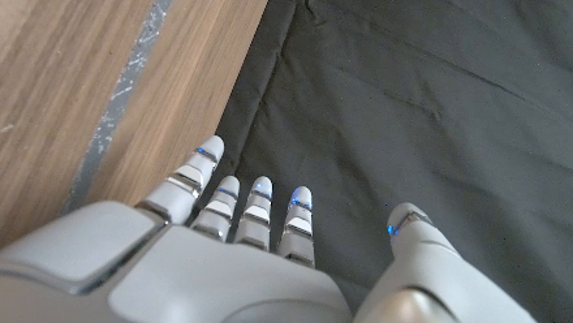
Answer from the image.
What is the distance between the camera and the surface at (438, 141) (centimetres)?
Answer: That's 48 cm.
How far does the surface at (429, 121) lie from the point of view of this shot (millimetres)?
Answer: I'd estimate 487 mm.
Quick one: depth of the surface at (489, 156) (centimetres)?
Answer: Around 49 cm.
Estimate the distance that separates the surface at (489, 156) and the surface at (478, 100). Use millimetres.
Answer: Close to 89 mm.
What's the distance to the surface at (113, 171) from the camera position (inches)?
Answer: Around 8 in.
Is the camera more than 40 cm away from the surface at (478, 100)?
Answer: yes
